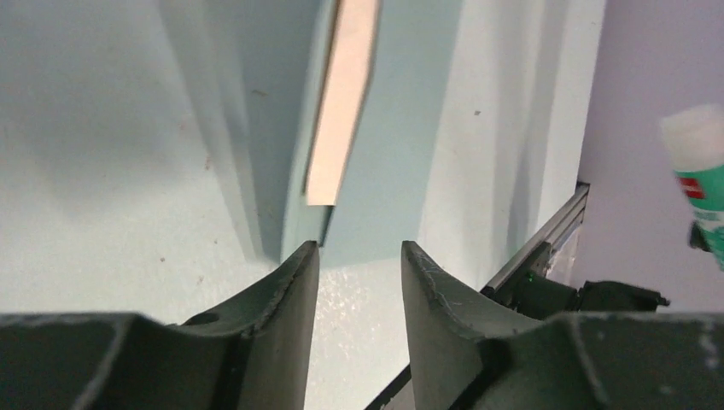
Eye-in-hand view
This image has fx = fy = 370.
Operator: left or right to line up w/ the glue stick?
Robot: right
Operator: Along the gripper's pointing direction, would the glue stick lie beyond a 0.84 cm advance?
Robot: yes
